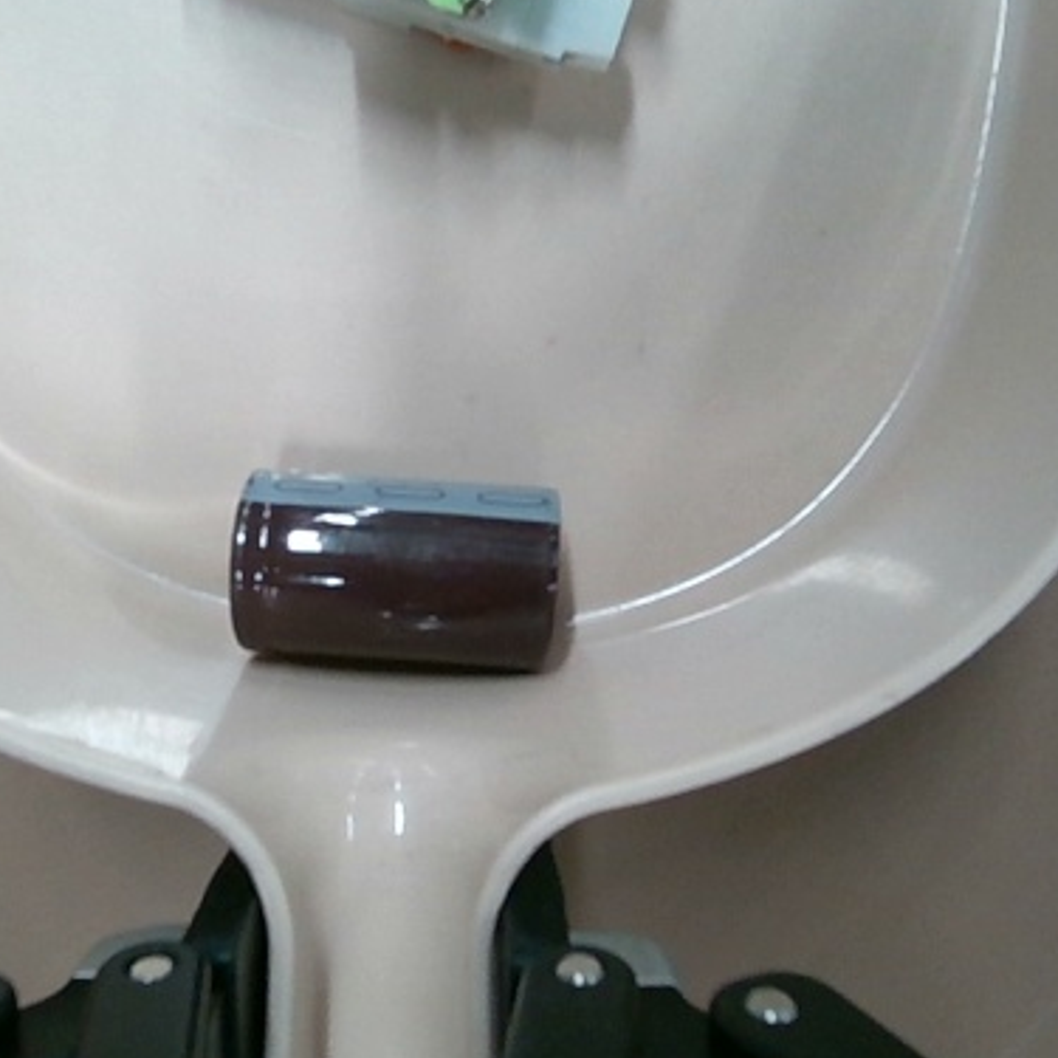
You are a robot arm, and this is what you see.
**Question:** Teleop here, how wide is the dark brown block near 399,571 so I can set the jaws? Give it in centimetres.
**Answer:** 3.1

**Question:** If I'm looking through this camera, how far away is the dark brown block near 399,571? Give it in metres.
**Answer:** 0.178

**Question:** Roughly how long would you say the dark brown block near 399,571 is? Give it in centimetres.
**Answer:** 5.5

